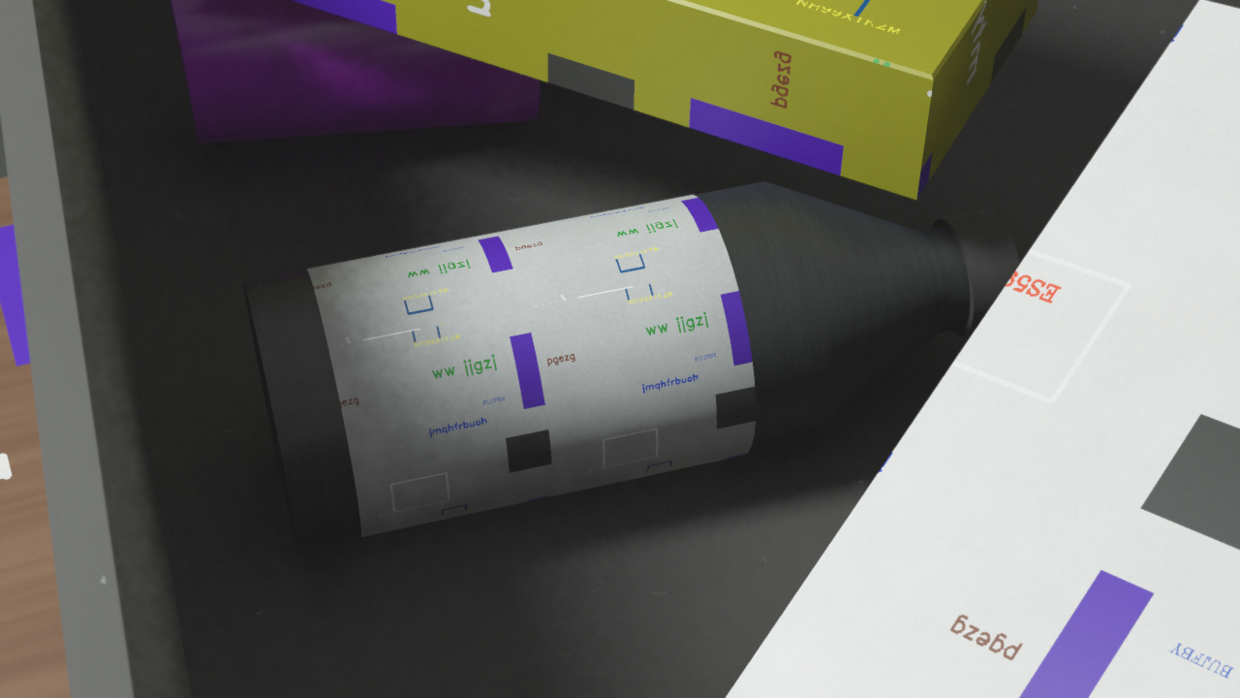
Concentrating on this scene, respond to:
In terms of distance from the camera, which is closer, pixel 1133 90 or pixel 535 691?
pixel 535 691

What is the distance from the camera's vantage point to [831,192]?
2.116 feet

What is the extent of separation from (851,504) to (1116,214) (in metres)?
0.107

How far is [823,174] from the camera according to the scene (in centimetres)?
65.1

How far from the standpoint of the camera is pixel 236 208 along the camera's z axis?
0.645 metres

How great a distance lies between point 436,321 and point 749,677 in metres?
0.112

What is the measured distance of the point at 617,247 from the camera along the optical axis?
1.745 feet

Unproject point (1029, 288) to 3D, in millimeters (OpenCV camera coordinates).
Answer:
(88, -13, 492)

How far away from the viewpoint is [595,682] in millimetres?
522

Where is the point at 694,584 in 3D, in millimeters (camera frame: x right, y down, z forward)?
(18, 56, 542)

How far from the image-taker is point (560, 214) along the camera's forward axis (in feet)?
2.101

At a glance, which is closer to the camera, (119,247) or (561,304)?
(561,304)

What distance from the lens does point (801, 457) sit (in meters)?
0.571

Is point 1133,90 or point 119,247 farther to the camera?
point 1133,90

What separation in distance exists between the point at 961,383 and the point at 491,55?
157 mm

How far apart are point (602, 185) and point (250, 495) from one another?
146 mm

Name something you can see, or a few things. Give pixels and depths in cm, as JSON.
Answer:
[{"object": "bottle", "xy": [596, 349], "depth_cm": 52.1}]

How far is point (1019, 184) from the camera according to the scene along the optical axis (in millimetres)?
646
